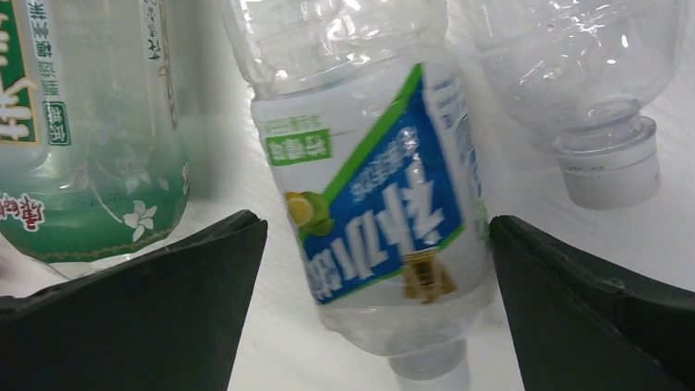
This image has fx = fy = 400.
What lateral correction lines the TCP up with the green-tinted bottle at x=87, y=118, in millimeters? That's 93 millimeters to the left.
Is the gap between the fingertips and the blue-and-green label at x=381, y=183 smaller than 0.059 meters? yes
